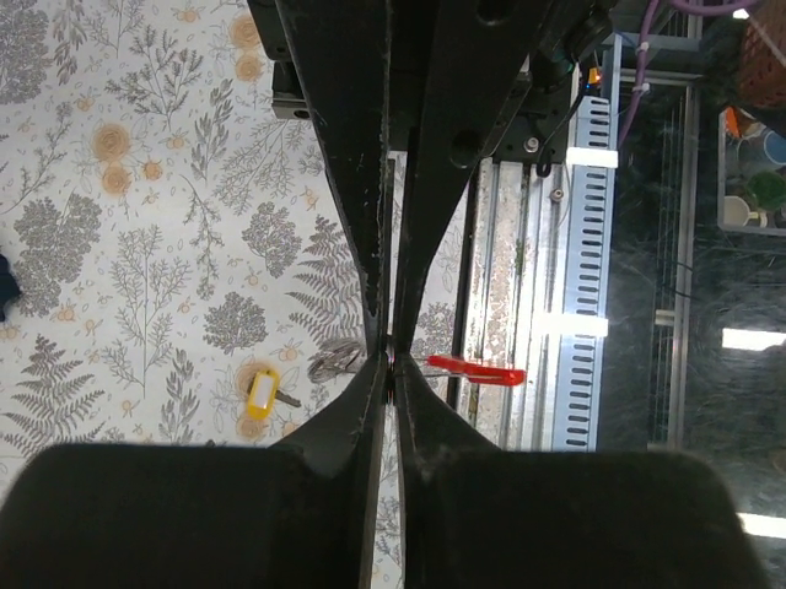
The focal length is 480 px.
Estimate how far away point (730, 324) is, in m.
0.444
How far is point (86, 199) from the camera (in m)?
0.478
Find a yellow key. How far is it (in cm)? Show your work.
Location: (264, 393)
Edge pixels: (256, 419), (268, 369)
Size in the image = sqrt((268 - 256)**2 + (419 - 369)**2) = 51 px
Real size ~ 4.9 cm
Distance from the camera = focal length * real size / size in the image = 480 * 4.9 / 51 = 46.1 cm
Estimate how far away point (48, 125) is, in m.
0.488
